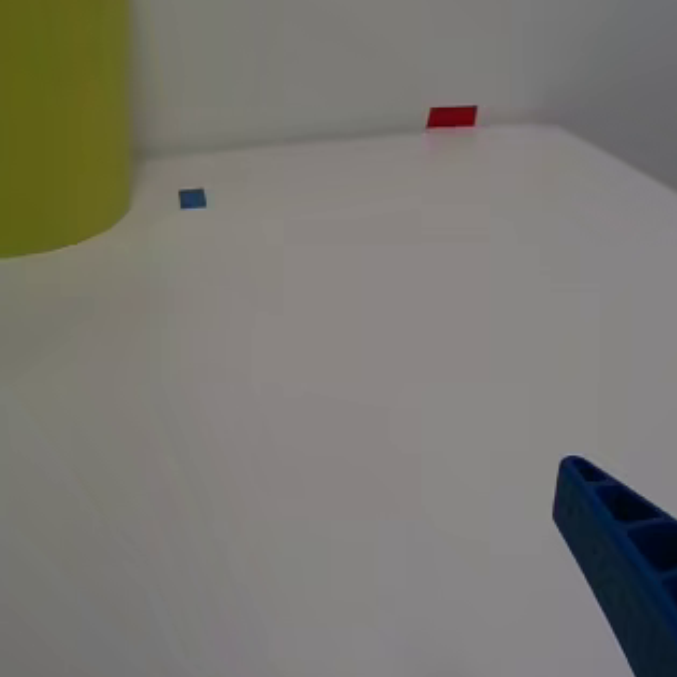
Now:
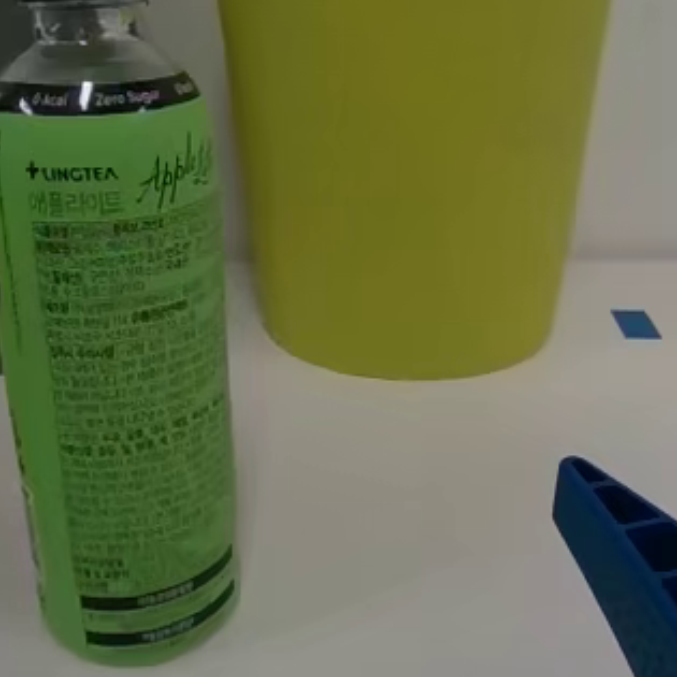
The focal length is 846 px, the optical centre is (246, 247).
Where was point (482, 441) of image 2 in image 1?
[51, 288]
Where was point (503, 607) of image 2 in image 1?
[32, 379]
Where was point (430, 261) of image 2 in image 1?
[8, 164]
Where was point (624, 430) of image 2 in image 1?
[152, 268]
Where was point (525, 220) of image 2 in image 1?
[77, 128]
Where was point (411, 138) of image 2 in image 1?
out of view
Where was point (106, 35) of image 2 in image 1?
out of view
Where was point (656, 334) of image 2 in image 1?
[203, 203]
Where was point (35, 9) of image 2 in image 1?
out of view
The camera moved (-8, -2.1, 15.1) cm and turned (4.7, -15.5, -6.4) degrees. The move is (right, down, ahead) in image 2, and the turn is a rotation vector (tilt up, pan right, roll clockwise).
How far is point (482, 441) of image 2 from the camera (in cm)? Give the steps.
In image 1: (51, 288)
Lens distortion: small
Corrected for the turn = (51, 288) rotated by (-4.7, 15.5, 6.4) degrees = (275, 347)
Disparity in x = 275 - 482 = -207 px
Pixels from centre = 275 - 246 = 29 px
Depth = (focal length * move right - pixels from centre * move ahead) / disparity = (846 * (-8) - 29 * 15.1) / (-207) = (-6768 - 437.9) / (-207) = -7205.9 / (-207) = 34.8 cm
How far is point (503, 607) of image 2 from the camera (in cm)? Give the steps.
In image 1: (32, 379)
Lens distortion: small
Corrected for the turn = (32, 379) rotated by (-4.7, 15.5, 6.4) degrees = (247, 434)
Disparity in x = 247 - 503 = -256 px
Pixels from centre = 247 - 246 = 1 px
Depth = (focal length * move right - pixels from centre * move ahead) / disparity = (846 * (-8) - 1 * 15.1) / (-256) = (-6768 - 15.1) / (-256) = -6783.1 / (-256) = 26.5 cm
